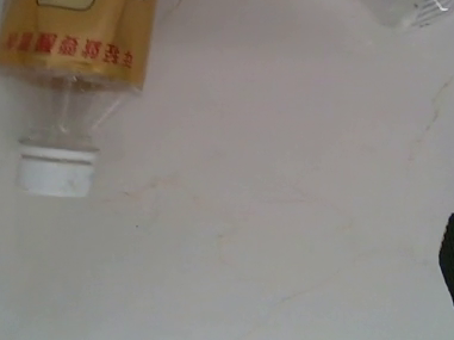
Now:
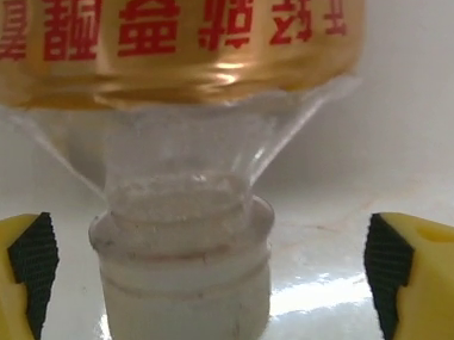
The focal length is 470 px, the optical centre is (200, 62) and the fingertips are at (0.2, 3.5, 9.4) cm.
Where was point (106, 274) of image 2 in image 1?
[22, 152]
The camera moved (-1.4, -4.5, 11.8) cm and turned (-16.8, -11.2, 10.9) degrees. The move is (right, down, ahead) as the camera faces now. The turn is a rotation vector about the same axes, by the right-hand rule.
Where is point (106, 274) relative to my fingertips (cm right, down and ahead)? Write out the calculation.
Match in image 1: (22, 152)
Lens distortion: small
With the camera's turn undone = (22, 152) rotated by (16.8, 11.2, -10.9) degrees = (129, 34)
Disparity in y = 34 - 274 = -240 px
Pixels from centre = 34 - 62 = -28 px
Depth = (focal length × move down - pixels from centre × move ahead) / disparity = (470 × (-4.5) - (-28) × 11.8) / (-240) = (-2115 - (-330.4)) / (-240) = -1784.6 / (-240) = 7.4 cm
Right of the camera = (x - centre x) × depth / focal length = (106 - 200) × 7.4 / 470 = -1.5 cm
Down from the camera = (y - centre y) × depth / focal length = (274 - 62) × 7.4 / 470 = 3.3 cm
Offset = (right, down, depth) - fingertips = (-1.5, 3.3, 7.4) - (0.2, 3.5, 9.4) = (-1.7, -0.2, -2.0) cm
Between the fingers? yes
